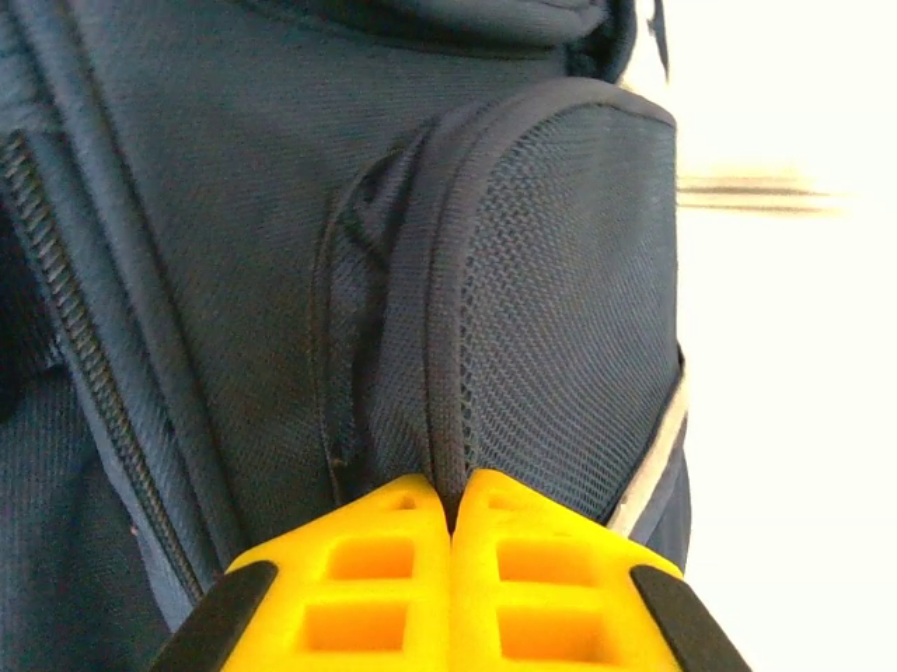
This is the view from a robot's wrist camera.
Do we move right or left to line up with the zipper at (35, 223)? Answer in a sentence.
In this image, the zipper at (35, 223) sits on the gripper's left.
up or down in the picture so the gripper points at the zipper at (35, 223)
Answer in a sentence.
To aim directly at the zipper at (35, 223), the end effector must shift, in its own camera frame, up.
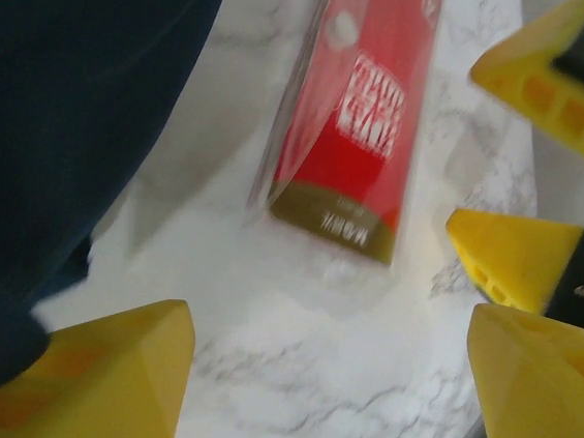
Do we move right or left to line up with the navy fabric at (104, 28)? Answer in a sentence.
In this image, the navy fabric at (104, 28) sits on the gripper's left.
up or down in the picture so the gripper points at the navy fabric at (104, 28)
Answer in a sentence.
To aim directly at the navy fabric at (104, 28), the end effector must shift, in its own camera frame, up.
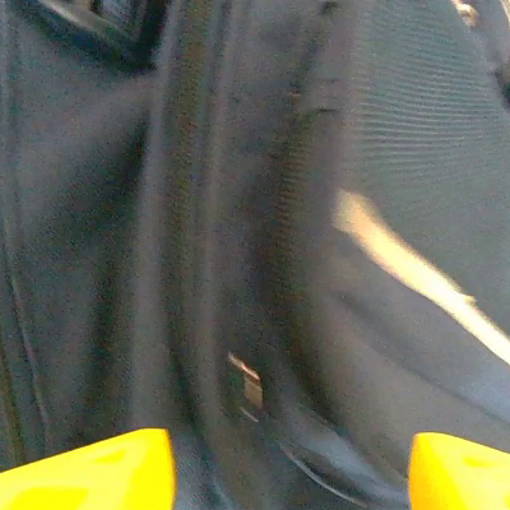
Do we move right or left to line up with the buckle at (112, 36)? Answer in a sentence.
In this image, the buckle at (112, 36) sits on the gripper's left.
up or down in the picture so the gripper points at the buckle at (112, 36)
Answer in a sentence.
To aim directly at the buckle at (112, 36), the end effector must shift, in its own camera frame, up.
